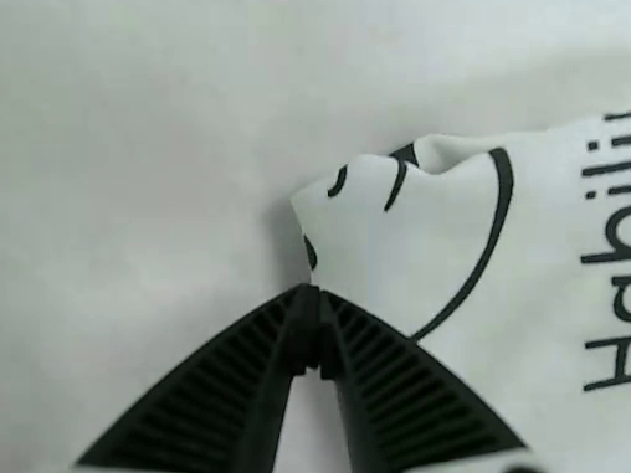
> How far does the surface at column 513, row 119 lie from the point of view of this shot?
~5.9 in
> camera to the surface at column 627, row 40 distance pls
~5.6 in
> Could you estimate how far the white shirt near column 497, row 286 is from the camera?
~5.7 in
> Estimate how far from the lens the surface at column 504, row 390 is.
~6.0 in
